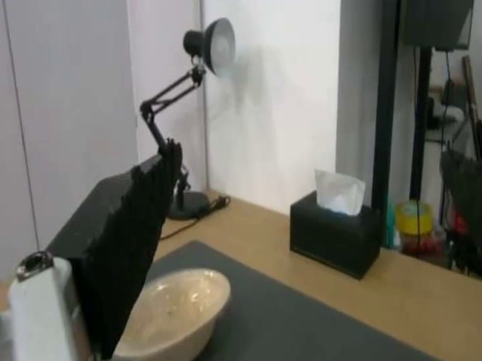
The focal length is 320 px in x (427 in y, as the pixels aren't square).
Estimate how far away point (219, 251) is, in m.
0.839
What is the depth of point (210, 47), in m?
0.856
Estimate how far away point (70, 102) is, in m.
1.162
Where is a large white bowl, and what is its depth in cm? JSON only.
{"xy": [178, 307], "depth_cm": 58.8}
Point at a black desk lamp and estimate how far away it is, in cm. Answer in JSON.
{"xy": [211, 47], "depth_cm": 85.9}
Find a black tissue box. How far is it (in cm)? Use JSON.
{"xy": [341, 241], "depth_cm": 74.8}
